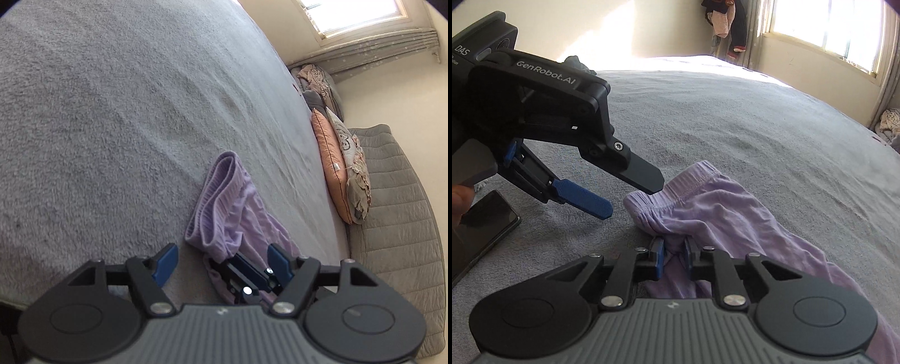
Operator: At what distance from the camera does point column 597, row 183 appear?
A. 22 cm B. 12 cm C. 41 cm
Robot: A
Operator: Of the garment @ column 720, row 207 and point column 787, row 138, which is a longer way from the camera?
A. point column 787, row 138 B. the garment @ column 720, row 207
Robot: A
Operator: how far is it the garment @ column 720, row 207 to point column 648, row 110
A. 30 cm B. 66 cm
Robot: A
Operator: Relative to the camera, is point column 753, row 233 farther off than point column 642, row 133?
A. No B. Yes
Robot: A
